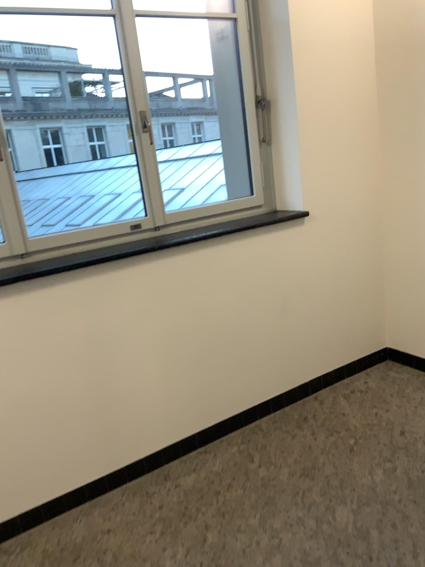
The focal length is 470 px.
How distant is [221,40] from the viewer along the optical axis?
2.69 meters

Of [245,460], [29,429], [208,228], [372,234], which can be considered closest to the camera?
[29,429]

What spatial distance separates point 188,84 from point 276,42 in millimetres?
2140

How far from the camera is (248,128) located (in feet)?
8.42

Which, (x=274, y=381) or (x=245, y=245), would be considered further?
(x=274, y=381)

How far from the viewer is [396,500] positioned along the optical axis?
1929mm

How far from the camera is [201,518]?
1.97 meters

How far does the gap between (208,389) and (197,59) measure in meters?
3.23

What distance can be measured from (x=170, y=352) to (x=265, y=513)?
2.70 feet

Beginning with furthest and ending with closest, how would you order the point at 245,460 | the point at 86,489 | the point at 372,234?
the point at 372,234
the point at 245,460
the point at 86,489

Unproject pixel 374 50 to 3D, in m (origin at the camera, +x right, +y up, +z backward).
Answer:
(0.93, 1.30, -2.70)

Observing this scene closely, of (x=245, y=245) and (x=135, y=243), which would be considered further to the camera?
(x=245, y=245)

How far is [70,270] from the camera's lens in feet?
6.53

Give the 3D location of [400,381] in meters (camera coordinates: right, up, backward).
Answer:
(1.14, -0.63, -2.85)

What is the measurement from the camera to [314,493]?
202 centimetres

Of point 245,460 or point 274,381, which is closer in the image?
point 245,460

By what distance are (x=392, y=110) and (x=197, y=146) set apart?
230 centimetres

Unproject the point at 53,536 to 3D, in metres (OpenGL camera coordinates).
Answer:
(-0.66, -1.08, -1.97)

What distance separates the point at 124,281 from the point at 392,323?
6.14 feet

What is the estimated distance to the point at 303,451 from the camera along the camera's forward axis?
2311 millimetres

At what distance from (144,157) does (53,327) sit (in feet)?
3.00

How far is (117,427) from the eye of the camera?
7.21 feet

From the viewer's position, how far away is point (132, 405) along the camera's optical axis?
7.31 feet
